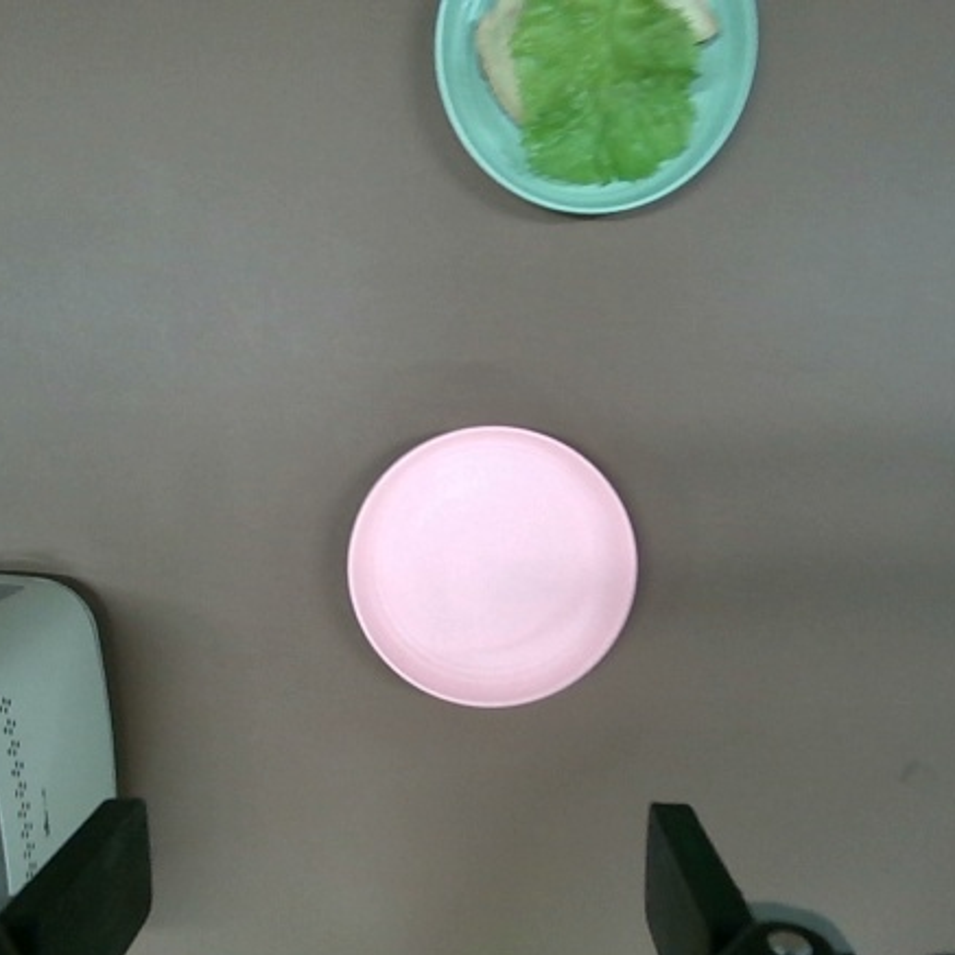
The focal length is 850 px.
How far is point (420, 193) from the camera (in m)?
0.564
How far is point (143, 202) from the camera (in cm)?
56.5
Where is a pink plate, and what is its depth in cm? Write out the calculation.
Pixel: (494, 551)
Edge pixels: (348, 567), (634, 567)
Size in pixels = 634 − 348 = 286 px
Real size ≈ 20.0 cm
Depth = focal length × real size ÷ size in pixels = 850 × 20.0 ÷ 286 = 59.4 cm
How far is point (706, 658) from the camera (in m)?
0.625
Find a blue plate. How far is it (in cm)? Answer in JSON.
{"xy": [490, 136], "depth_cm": 54.3}
